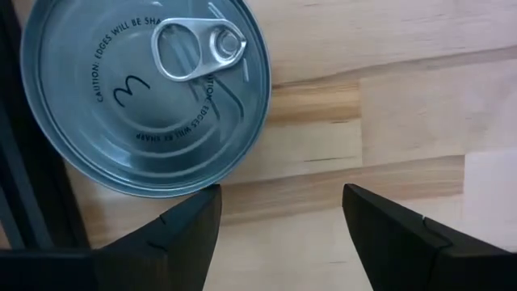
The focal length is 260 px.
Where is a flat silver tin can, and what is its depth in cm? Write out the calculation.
Location: (145, 89)
Opposite edges: (27, 99), (269, 99)
Apparent span = 269 - 27 = 242 px
Physical span ≈ 8.7 cm
Distance from the camera = focal length × physical span / apparent span = 260 × 8.7 / 242 = 9.3 cm
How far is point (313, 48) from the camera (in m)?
0.121
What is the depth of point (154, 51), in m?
0.089
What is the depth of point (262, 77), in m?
0.092
